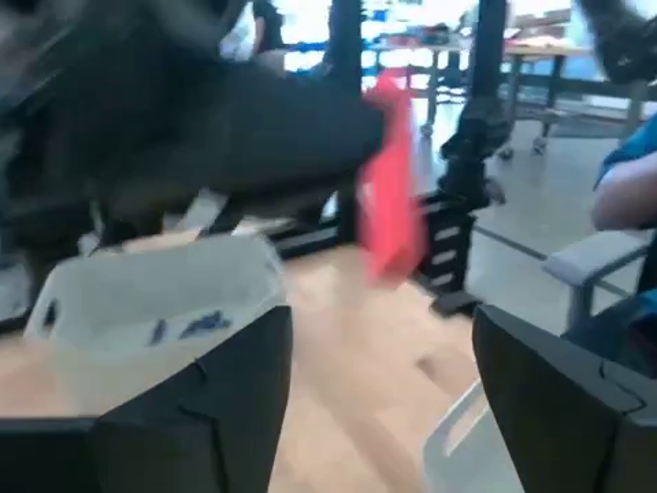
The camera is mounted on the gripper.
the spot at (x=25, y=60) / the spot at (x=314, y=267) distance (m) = 0.468
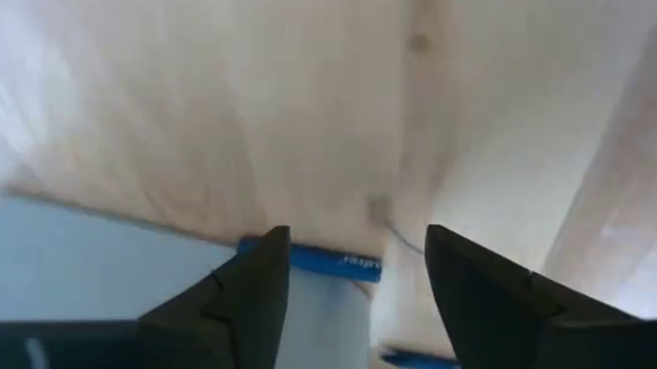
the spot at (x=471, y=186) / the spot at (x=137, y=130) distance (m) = 0.099
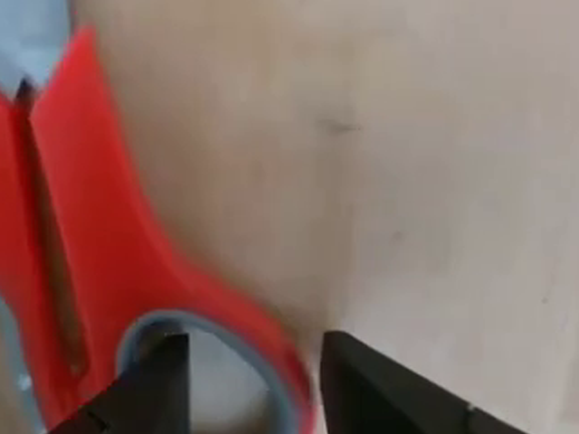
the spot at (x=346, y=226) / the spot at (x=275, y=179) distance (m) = 0.017
